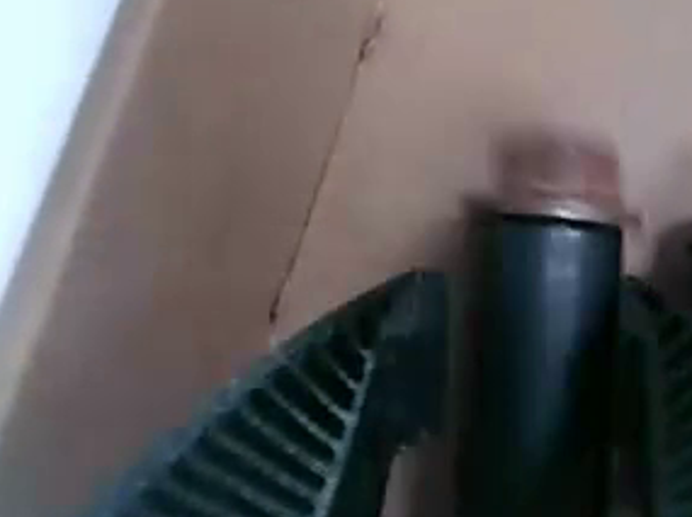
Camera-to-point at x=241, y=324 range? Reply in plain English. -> In this image, the depth of the point at x=241, y=324 is roughly 153 mm.
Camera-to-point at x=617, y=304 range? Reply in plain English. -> In this image, the depth of the point at x=617, y=304 is roughly 129 mm.
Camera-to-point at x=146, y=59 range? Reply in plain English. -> In this image, the depth of the point at x=146, y=59 is roughly 122 mm.
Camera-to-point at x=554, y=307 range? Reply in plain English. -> In this image, the depth of the point at x=554, y=307 is roughly 126 mm.
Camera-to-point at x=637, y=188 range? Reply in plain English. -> In this image, the depth of the point at x=637, y=188 is roughly 147 mm.
